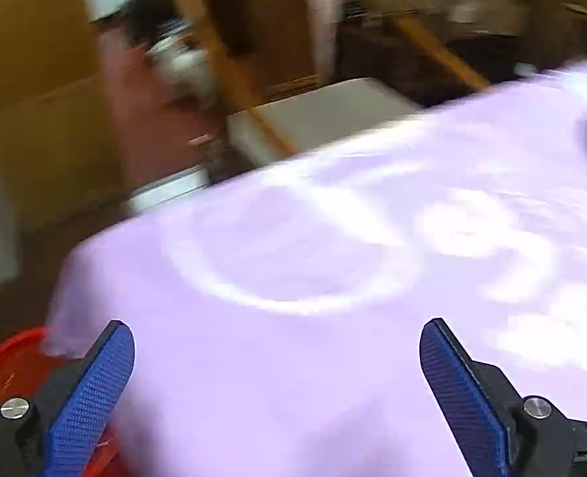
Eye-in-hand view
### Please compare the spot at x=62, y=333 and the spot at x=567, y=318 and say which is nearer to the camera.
spot at x=567, y=318

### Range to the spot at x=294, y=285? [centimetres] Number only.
22.3

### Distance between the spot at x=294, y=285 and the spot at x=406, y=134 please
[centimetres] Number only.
18.1

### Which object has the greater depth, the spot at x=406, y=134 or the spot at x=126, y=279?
spot at x=406, y=134

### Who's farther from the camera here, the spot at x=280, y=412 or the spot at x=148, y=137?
spot at x=148, y=137

